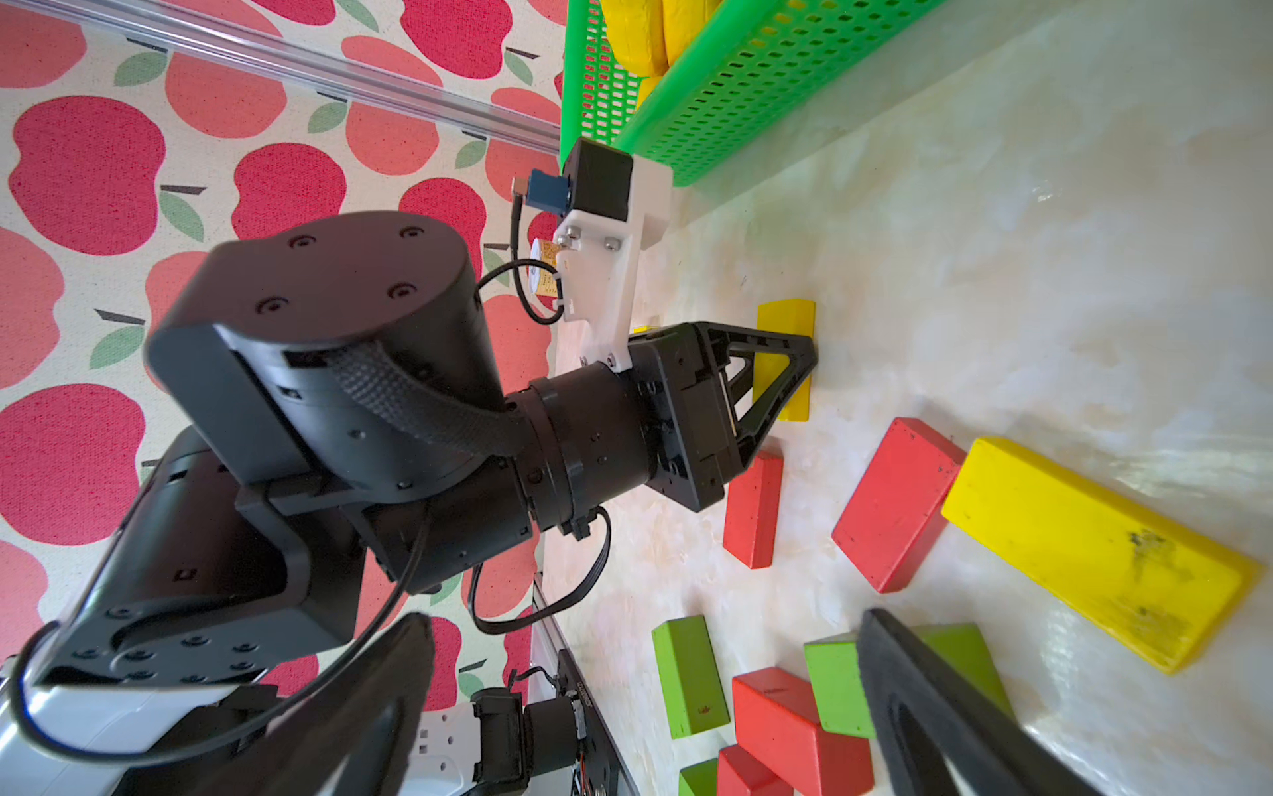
Operator: From where this photo was taken, how far away is the green block at <683, 642>? I need it in metres. Just the number.
Robot: 0.299
Operator: narrower than 0.021 meters, the green block at <683, 642>?
Robot: no
Operator: What's nearer the camera in this picture, the yellow block at <1124, 565> or the red block at <890, 523>?
Robot: yellow block
Operator: longest dimension the red block at <890, 523>
I need it in metres. Just the number.
Robot: 0.063
